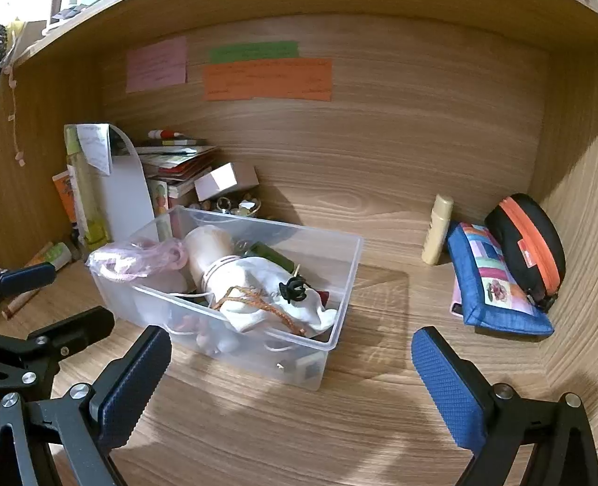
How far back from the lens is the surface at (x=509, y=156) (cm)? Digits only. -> 32.5
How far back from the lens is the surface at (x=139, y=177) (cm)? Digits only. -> 36.0
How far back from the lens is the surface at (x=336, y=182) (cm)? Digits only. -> 43.0
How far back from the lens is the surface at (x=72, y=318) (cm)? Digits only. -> 10.9
